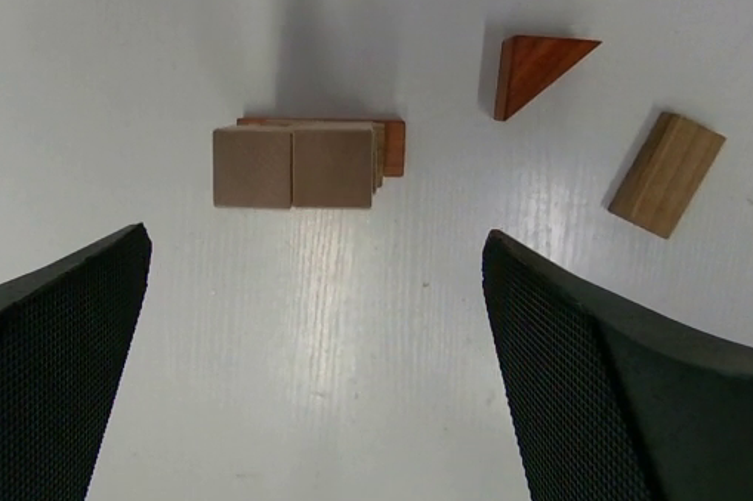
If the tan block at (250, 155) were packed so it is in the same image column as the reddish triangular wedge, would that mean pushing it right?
yes
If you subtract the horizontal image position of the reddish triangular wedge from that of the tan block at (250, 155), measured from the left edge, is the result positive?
no
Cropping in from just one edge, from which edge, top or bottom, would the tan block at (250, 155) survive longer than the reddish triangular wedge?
top
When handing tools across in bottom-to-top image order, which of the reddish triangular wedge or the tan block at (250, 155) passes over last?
the reddish triangular wedge
